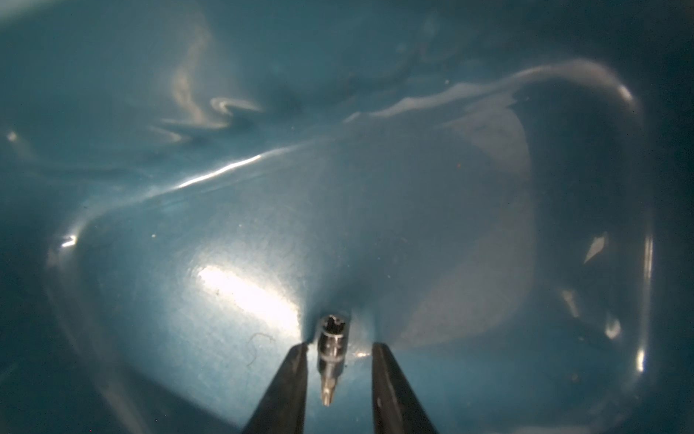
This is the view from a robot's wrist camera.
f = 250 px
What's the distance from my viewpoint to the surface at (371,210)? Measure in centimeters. roughly 9.0 centimeters
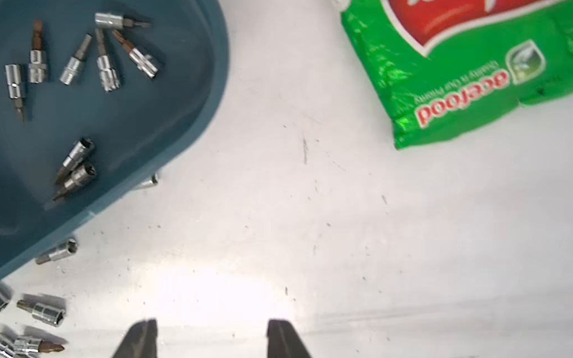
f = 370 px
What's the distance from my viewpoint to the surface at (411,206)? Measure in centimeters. roughly 23.8 centimeters
